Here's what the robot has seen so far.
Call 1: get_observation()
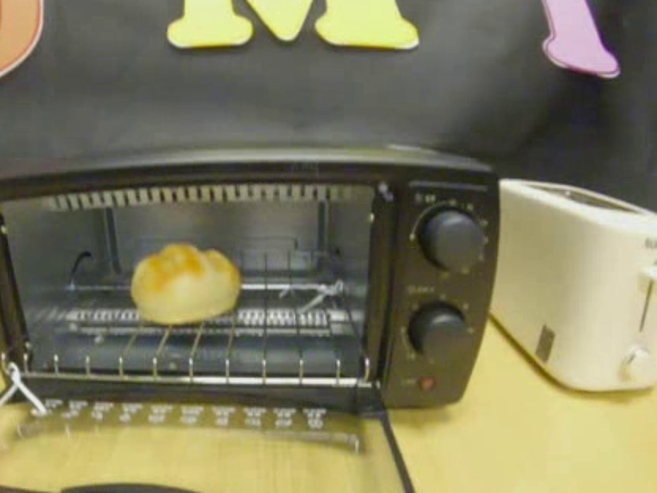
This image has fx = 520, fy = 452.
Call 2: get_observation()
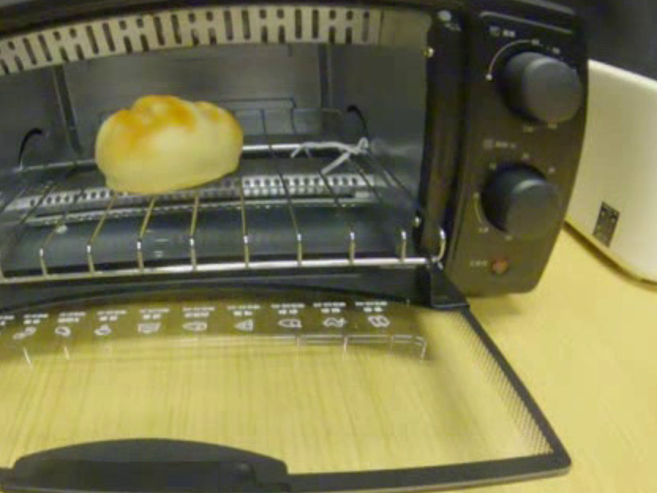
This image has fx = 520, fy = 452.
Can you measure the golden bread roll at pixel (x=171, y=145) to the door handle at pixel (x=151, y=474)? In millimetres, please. 171 millimeters
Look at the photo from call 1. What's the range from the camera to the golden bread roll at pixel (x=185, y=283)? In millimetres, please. 323 millimeters
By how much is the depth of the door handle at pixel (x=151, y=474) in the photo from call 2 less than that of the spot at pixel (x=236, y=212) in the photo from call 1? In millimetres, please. 384 millimeters
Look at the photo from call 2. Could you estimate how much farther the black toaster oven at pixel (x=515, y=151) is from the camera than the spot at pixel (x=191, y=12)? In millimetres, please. 36 millimeters
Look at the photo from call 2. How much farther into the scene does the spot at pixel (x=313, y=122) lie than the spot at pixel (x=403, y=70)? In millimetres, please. 164 millimeters
